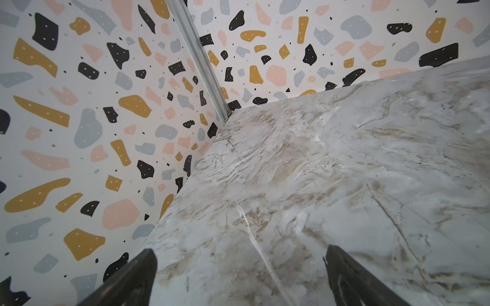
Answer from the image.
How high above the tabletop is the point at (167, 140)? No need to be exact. Its height is 63 mm.
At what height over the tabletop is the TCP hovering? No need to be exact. I'd estimate 115 mm.
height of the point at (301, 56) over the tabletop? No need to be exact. Its height is 87 mm.
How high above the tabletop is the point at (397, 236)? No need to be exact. Its height is 0 mm.
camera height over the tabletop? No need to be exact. The camera is at 206 mm.
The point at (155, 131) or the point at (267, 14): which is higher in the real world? The point at (267, 14) is higher.
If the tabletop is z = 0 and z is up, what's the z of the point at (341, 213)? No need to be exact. Its height is 0 mm.
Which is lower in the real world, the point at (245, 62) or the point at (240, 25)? It's the point at (245, 62).
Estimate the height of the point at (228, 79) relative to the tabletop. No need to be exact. Its height is 90 mm.
